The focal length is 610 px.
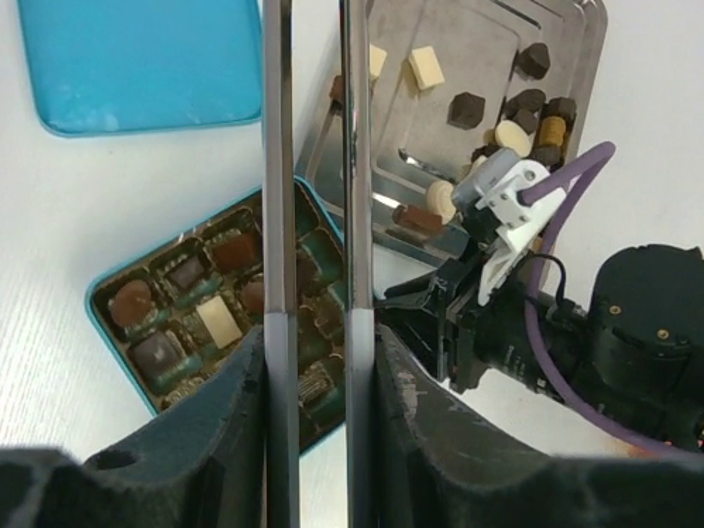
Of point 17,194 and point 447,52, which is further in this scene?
point 447,52

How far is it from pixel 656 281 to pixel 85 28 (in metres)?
0.439

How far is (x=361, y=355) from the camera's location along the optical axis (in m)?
0.116

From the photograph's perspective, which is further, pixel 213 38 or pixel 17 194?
pixel 213 38

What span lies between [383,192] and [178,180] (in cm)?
17.6

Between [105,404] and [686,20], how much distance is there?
729 millimetres

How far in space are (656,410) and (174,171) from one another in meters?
0.371

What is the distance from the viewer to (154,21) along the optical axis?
48.8 centimetres

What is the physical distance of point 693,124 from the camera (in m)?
0.685

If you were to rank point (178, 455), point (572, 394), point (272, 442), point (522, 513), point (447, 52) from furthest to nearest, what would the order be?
point (447, 52)
point (572, 394)
point (272, 442)
point (178, 455)
point (522, 513)

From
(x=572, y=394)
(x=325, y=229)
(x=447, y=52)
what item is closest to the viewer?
(x=572, y=394)

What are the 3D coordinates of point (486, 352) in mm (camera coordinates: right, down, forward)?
(81, 53, 373)

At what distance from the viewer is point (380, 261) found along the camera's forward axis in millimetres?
531

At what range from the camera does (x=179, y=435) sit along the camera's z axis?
82mm

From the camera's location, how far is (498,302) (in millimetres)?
363

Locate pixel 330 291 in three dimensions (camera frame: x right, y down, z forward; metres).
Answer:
(-0.018, 0.022, 0.486)

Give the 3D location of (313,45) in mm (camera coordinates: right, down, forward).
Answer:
(-34, -192, 537)

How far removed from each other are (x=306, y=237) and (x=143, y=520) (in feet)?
1.452

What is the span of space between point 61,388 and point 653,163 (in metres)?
0.609

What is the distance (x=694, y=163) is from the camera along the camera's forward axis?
2.223 ft

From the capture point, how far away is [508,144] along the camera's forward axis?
0.574 m

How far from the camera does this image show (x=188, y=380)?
0.427 meters

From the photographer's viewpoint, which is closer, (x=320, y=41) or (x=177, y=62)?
(x=177, y=62)
